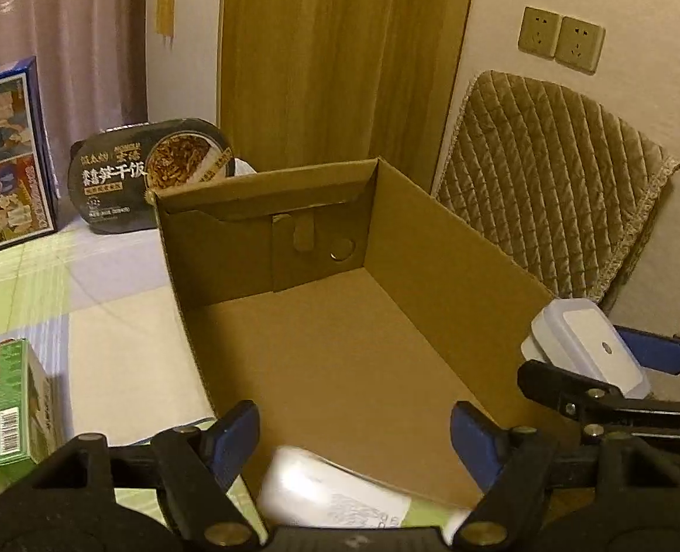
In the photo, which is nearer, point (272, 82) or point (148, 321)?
point (148, 321)

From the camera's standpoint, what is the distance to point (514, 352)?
300 millimetres

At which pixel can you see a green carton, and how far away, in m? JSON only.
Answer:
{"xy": [20, 399], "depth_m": 0.236}

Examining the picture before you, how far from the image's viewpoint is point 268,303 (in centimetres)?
42.1

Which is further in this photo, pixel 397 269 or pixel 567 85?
pixel 567 85

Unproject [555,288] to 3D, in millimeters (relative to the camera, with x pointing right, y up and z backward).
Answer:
(359, -17, -672)

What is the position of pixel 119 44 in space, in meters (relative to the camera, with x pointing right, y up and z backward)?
(-0.680, 0.723, -1.089)

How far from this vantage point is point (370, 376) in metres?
0.365

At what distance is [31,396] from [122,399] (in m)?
0.081

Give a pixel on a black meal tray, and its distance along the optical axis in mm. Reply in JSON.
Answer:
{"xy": [149, 170], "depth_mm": 481}

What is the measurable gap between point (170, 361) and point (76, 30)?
1.226 meters

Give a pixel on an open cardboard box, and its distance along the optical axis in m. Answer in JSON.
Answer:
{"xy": [342, 311], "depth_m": 0.422}

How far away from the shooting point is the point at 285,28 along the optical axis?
23.89 inches

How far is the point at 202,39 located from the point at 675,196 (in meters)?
0.808

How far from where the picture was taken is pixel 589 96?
0.607 m

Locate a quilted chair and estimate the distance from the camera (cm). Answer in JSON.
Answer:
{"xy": [552, 183], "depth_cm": 65.3}

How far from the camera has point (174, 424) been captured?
306mm

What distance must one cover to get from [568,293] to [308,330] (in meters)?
0.476

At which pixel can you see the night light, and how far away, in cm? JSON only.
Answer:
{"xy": [587, 344], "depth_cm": 17.4}

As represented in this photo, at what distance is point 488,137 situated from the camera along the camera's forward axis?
2.448 feet

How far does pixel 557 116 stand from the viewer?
0.625 metres

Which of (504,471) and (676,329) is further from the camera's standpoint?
(676,329)
